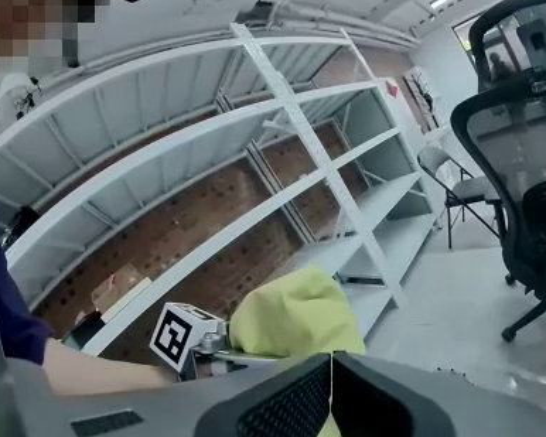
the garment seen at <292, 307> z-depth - 23 cm.
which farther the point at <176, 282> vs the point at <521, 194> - The point at <176, 282>.
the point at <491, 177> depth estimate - 37 cm.
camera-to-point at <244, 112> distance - 94 cm.
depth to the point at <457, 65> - 280 cm.
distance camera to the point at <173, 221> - 133 cm.
